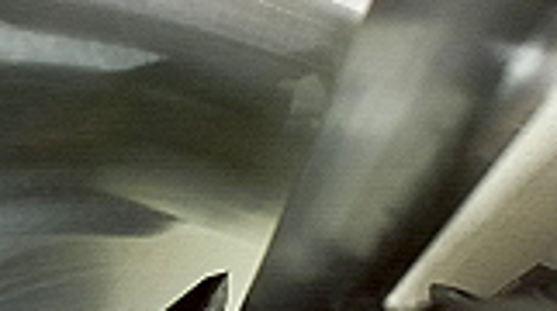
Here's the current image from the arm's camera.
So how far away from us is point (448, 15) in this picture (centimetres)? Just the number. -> 9.9
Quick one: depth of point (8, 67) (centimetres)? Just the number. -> 10.4
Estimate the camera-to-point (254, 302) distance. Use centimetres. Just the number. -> 12.0
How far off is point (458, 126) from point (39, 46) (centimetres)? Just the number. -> 14.8
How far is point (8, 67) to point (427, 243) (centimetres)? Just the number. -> 15.6
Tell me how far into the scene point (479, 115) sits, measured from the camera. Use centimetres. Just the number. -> 10.6
